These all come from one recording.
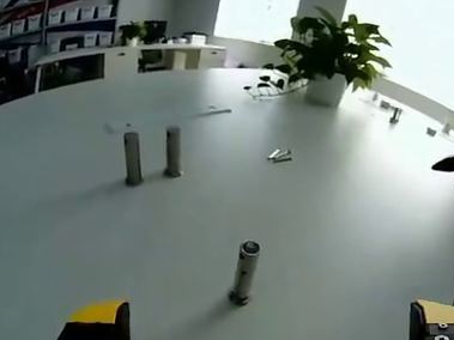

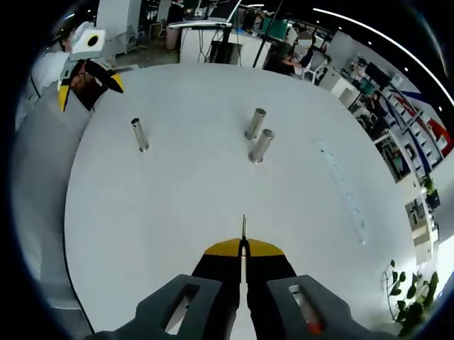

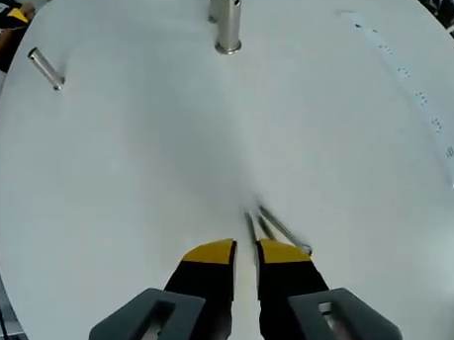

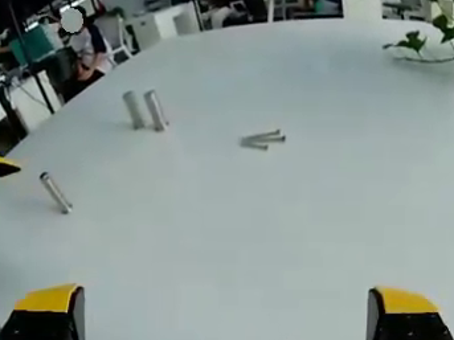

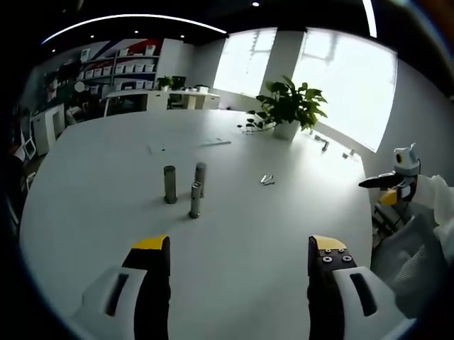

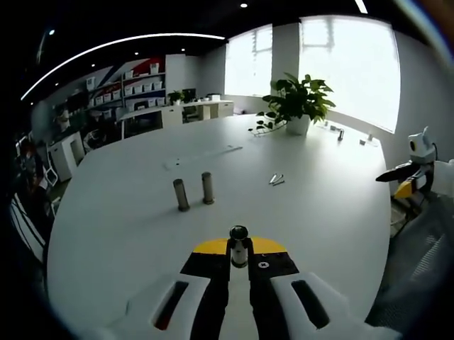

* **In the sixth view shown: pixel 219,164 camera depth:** 45.2 cm
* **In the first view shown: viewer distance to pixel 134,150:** 29.6 cm
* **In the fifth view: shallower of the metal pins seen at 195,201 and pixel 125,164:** The metal pins seen at 195,201
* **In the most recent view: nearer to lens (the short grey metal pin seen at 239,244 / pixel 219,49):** The short grey metal pin seen at 239,244
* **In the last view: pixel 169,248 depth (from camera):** 20.3 cm
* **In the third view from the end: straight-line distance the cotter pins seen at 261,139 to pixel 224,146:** 4.9 cm
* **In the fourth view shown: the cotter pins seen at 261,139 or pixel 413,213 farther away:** The cotter pins seen at 261,139
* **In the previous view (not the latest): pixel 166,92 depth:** 222.6 cm
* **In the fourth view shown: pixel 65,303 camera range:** 11.1 cm
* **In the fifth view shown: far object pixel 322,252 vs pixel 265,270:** Pixel 265,270
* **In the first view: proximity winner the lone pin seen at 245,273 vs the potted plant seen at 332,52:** The lone pin
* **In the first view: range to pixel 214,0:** 369.6 cm
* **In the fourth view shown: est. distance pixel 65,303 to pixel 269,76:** 52.1 cm
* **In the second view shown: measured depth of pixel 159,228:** 17.3 cm
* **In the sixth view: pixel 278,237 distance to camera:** 23.3 cm
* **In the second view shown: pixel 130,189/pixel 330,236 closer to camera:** Pixel 130,189
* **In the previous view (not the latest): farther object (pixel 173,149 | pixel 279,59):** Pixel 279,59
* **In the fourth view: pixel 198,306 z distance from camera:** 20.2 cm
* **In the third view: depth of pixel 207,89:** 17.0 cm
